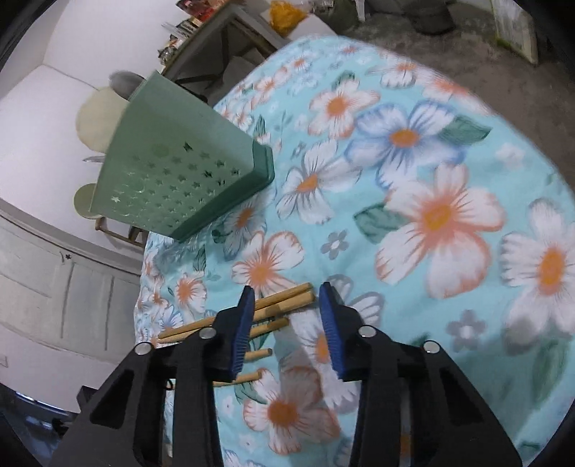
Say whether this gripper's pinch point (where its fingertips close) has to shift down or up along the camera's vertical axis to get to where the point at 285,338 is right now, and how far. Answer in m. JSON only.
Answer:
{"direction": "down", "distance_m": 0.025}

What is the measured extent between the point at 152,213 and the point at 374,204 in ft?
0.773

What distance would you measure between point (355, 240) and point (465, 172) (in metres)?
0.074

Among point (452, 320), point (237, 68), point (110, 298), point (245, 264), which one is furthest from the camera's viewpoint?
point (110, 298)

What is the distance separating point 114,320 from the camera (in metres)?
1.291

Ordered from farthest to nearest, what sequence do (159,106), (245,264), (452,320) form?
(245,264) > (159,106) > (452,320)

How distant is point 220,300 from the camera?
0.178 m

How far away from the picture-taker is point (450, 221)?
84mm

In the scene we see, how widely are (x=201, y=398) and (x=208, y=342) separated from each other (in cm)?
2.6

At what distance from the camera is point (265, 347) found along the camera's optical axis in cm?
13.1

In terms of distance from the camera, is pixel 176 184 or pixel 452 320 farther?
pixel 176 184

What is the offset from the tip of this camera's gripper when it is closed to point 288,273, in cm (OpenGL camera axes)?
(0.1, 1.3, -1.3)

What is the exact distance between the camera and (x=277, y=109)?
21.4 centimetres

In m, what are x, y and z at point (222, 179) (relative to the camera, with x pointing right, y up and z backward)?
(-0.057, 0.054, -0.195)

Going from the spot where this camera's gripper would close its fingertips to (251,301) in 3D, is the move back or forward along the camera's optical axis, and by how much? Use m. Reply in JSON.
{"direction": "back", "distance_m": 0.021}

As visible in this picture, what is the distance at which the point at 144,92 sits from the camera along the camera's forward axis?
105 mm

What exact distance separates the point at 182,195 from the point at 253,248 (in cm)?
10.2

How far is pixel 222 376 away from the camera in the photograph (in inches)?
2.52

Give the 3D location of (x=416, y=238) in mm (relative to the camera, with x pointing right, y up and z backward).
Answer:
(64, 0, -94)

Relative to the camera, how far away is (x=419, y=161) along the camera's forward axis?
3.99 inches

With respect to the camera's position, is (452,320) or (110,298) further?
(110,298)

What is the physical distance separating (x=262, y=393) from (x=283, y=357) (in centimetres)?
3.3

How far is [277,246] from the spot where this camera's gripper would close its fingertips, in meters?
0.041

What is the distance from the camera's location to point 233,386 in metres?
0.134

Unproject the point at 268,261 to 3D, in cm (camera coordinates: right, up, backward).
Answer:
(-1.2, -1.7, -15.8)

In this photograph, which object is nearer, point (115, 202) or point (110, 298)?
point (115, 202)

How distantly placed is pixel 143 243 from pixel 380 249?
1.765 meters
